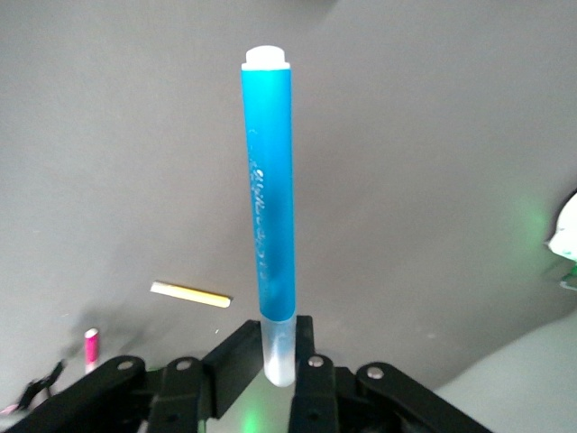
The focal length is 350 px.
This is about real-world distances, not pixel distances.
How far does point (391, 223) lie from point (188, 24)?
37.8 centimetres

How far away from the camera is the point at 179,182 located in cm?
48.1

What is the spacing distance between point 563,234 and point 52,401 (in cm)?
63.5

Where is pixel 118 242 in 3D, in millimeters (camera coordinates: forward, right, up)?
(539, -268, -38)

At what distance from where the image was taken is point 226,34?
37.4 cm

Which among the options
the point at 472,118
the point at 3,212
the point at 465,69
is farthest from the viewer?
the point at 3,212

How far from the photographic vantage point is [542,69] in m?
0.408

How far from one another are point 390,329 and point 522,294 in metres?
0.251

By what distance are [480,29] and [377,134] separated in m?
0.156

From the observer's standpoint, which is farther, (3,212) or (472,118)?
(3,212)

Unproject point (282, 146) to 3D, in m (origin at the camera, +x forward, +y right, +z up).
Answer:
(0.103, -0.002, 0.021)

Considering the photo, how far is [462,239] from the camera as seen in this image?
55.9 centimetres

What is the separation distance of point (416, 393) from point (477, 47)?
1.370 feet

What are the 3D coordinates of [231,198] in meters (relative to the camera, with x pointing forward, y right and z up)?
(0.499, -0.085, 0.027)

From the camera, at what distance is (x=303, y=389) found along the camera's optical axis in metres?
0.098

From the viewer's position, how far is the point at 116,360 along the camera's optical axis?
11.3 centimetres

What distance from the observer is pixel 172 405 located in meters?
0.091

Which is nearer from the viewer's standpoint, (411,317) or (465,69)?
(465,69)

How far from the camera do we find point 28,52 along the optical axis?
37.8 cm

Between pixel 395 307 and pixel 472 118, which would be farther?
pixel 395 307

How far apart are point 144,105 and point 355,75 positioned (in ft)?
0.831

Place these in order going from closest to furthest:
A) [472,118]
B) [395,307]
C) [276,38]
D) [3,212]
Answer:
[276,38], [472,118], [3,212], [395,307]

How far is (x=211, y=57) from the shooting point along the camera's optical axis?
0.387 m
